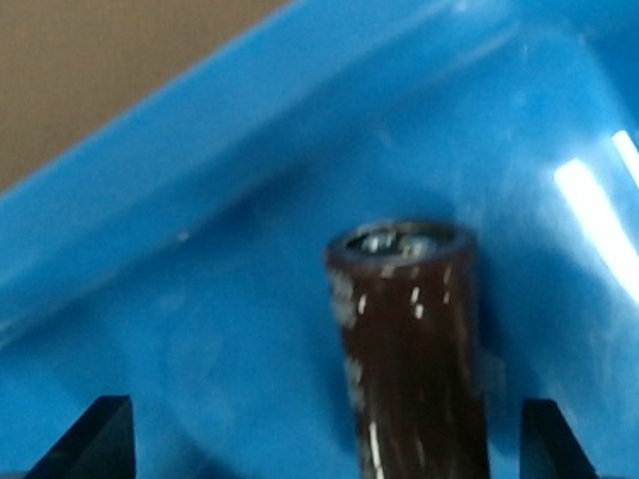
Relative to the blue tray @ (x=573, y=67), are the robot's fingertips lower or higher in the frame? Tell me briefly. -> The robot's fingertips are lower in the frame.
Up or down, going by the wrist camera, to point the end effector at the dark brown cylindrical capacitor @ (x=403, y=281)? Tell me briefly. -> Move the hand up.
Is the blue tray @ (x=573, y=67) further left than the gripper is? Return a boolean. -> False
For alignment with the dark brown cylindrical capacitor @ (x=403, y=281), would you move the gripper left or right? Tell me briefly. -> Right, as far as I can tell.
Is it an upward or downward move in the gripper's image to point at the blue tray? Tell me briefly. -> Up.
